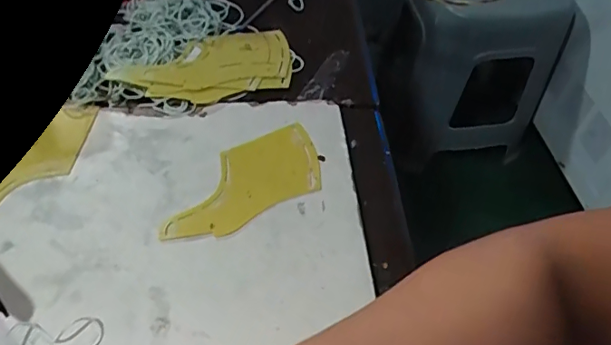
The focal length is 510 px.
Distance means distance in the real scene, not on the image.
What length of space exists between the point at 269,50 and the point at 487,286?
338 millimetres

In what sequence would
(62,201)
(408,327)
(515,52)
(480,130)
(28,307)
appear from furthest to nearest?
(480,130)
(515,52)
(62,201)
(28,307)
(408,327)

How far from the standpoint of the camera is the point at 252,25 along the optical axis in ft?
1.874

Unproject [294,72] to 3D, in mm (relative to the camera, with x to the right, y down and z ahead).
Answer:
(-12, -103, 527)

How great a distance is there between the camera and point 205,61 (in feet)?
1.646

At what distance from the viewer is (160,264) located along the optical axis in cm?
38.1

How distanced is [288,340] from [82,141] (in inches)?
9.87

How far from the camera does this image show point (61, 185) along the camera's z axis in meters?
0.420

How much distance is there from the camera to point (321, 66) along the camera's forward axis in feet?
1.733

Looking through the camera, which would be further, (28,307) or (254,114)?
(254,114)

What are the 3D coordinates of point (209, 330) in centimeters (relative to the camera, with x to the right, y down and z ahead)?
(-6.6, 10.9, 35.4)

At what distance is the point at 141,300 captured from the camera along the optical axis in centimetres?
36.5

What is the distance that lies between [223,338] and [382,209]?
6.44 inches

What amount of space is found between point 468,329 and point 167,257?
22.0cm

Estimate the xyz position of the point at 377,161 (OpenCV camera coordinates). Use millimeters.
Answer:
(64, -10, 455)

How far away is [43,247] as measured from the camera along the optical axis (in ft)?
1.265

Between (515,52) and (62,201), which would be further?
(515,52)

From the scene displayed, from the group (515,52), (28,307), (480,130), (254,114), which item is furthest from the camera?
(480,130)

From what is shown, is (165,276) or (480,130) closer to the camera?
(165,276)

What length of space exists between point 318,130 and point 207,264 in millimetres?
160

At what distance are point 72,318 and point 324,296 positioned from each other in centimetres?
17.6

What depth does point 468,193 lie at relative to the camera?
1.456 m

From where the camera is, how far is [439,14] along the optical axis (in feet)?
3.547
